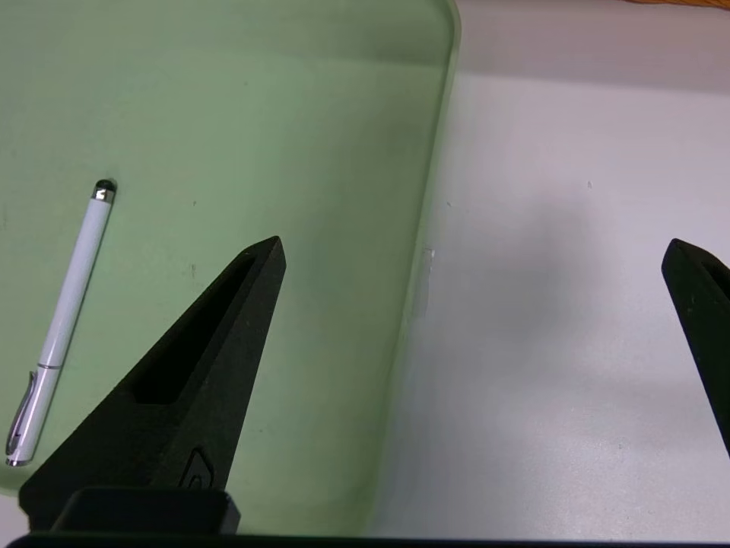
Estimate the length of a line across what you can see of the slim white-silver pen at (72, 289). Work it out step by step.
Actual span ~ 14.0 cm
Edge pixels: (14, 466), (109, 180)
Span in the image = sqrt((109 - 14)**2 + (466 - 180)**2) = 301 px
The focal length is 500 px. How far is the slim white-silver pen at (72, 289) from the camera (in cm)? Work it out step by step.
Distance from the camera = focal length * actual span / span in the image = 500 * 14.0 / 301 = 23.3 cm
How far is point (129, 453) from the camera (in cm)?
6.4
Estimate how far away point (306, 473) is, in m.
0.22
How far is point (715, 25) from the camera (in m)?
0.22
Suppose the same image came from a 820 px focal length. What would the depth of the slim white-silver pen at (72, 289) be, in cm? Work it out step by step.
Distance from the camera = focal length * actual span / span in the image = 820 * 14.0 / 301 = 38.1 cm
